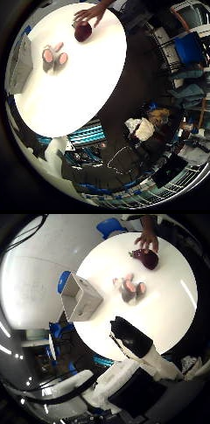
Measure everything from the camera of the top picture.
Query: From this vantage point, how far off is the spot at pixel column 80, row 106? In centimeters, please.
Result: 31.1 centimeters
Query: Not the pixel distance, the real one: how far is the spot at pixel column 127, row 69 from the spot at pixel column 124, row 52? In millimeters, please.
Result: 885 millimeters
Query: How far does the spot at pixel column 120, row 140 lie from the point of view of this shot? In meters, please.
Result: 1.300 meters
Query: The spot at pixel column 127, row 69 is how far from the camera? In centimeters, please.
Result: 102.9 centimeters
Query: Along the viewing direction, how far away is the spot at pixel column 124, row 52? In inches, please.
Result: 10.7 inches
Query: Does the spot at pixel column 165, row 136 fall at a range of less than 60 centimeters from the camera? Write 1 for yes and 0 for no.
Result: 0
